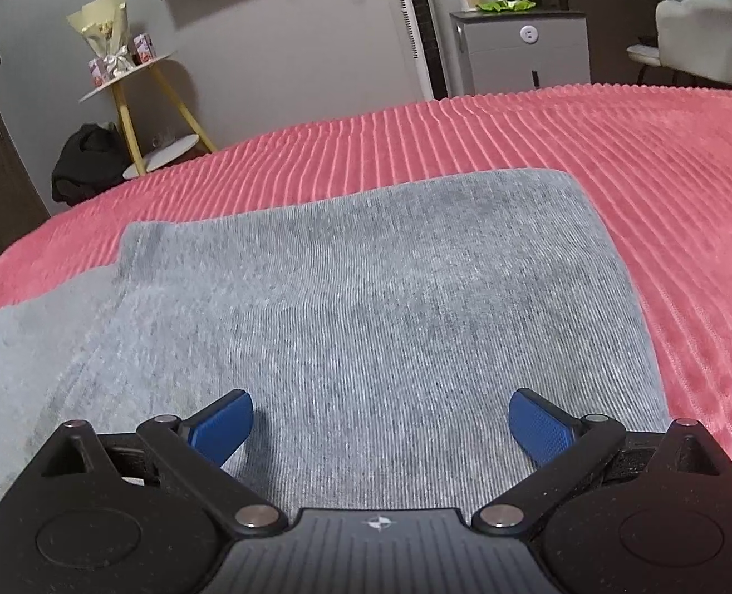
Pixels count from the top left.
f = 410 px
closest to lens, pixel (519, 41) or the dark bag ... pixel (519, 41)
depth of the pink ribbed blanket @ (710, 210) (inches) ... 8
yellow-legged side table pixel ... (127, 129)
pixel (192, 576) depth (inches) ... 2
